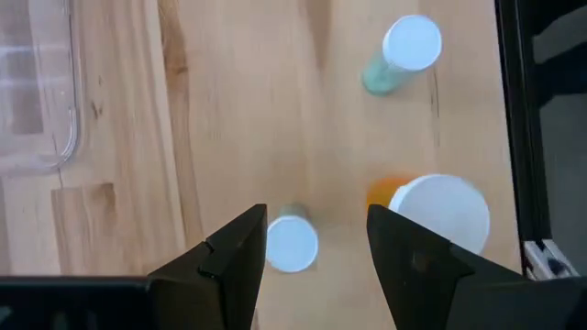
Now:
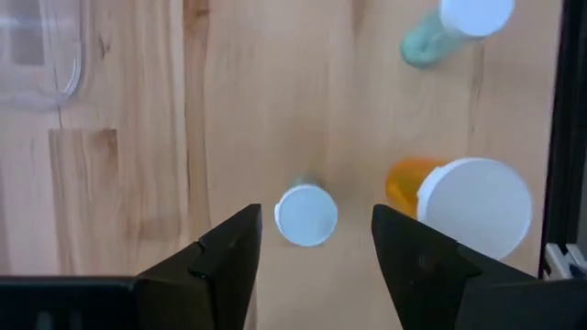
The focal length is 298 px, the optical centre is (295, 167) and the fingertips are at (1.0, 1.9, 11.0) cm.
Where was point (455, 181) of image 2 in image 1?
[418, 196]
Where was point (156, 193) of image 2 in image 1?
[154, 238]
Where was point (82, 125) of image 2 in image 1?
[81, 182]
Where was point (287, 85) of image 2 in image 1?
[264, 125]
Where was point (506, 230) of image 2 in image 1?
[470, 238]
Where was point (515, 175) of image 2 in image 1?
[470, 188]
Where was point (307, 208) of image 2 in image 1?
[290, 238]
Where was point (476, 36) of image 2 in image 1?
[418, 69]
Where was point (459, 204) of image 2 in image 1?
[425, 217]
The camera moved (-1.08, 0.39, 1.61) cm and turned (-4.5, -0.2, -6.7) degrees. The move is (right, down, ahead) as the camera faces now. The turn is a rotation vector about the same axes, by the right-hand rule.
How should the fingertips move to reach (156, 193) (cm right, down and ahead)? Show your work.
Match in image 1: (154, 238)
Lens distortion: small
With the camera's turn undone = (154, 238) rotated by (4.5, 0.2, 6.7) degrees = (151, 197)
Shift in x = 151 − 156 = -5 px, too small to triangulate
Depth ≈ 19.0 cm
Right of the camera = (x − centre x) × depth / focal length = (156 − 295) × 19.0 / 298 = -8.9 cm
Down from the camera = (y − centre y) × depth / focal length = (193 − 167) × 19.0 / 298 = 1.7 cm
Offset = (right, down, depth) − fingertips = (-8.9, 1.7, 19.0) − (1.0, 1.9, 11.0) = (-9.9, -0.2, 8.0) cm
Between the fingers? no
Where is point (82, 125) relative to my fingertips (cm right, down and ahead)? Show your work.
Match in image 1: (81, 182)
Lens distortion: small
With the camera's turn undone = (81, 182) rotated by (4.5, 0.2, 6.7) degrees = (83, 134)
Shift in y = 134 − 125 = 9 px, too small to triangulate
Depth ≈ 18.5 cm
Right of the camera ≈ -13.4 cm
Down from the camera ≈ -2.7 cm
Offset = (right, down, depth) − fingertips = (-13.4, -2.7, 18.5) − (1.0, 1.9, 11.0) = (-14.4, -4.6, 7.5) cm
Between the fingers? no
